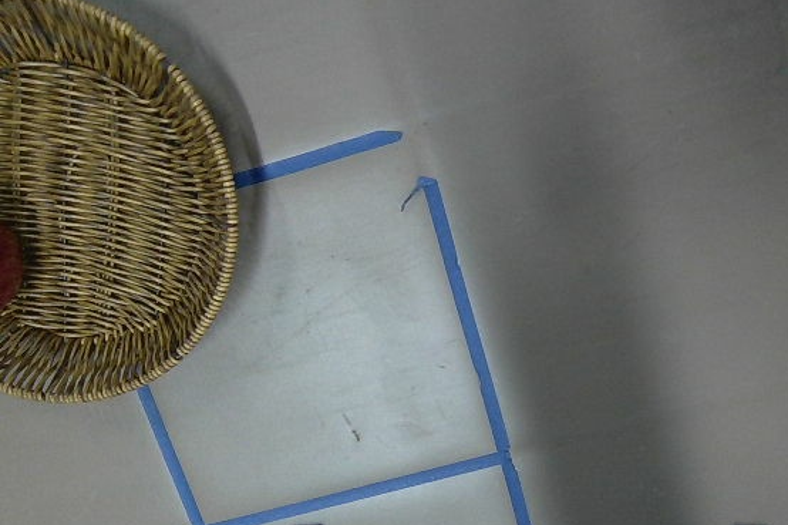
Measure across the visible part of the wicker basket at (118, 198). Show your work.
True size ~ 22.9 cm
Edge pixels: (118, 20), (118, 393)
Size in the image = 393 - 20 = 373 px
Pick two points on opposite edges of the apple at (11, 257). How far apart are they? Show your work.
True size ~ 4.5 cm
Edge pixels: (11, 231), (11, 300)
Size in the image = 300 - 231 = 69 px
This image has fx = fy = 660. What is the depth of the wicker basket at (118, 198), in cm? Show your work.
Depth = focal length * true size / size in the image = 660 * 22.9 / 373 = 40.5 cm
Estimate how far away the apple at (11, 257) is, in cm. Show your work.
Depth = focal length * true size / size in the image = 660 * 4.5 / 69 = 43.0 cm
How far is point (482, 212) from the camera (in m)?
0.441
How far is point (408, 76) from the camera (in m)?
0.422
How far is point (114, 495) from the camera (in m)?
0.493
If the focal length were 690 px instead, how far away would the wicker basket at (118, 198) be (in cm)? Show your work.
Depth = focal length * true size / size in the image = 690 * 22.9 / 373 = 42.4 cm
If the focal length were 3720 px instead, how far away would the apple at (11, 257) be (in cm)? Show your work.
Depth = focal length * true size / size in the image = 3720 * 4.5 / 69 = 242.6 cm
